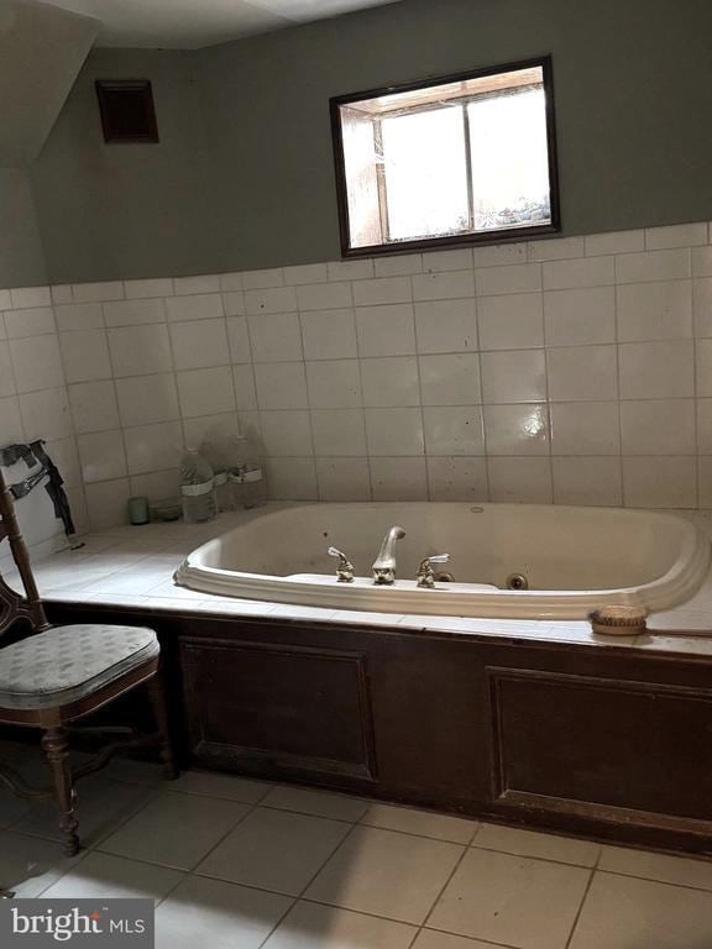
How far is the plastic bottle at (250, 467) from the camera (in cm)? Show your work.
Opposite edges: (241, 434), (252, 508)
Physical span ≈ 27.9 cm
Span in the image = √((252 - 241)² + (508 - 434)²) = 75 px
Focal length ≈ 900 px
Distance = focal length · physical span / span in the image = 900 · 27.9 / 75 = 334.8 cm
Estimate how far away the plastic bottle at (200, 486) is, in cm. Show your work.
Opposite edges: (193, 449), (199, 523)
Physical span ≈ 26.5 cm
Span in the image = √((199 - 193)² + (523 - 449)²) = 74 px
Distance = focal length · physical span / span in the image = 900 · 26.5 / 74 = 322.3 cm
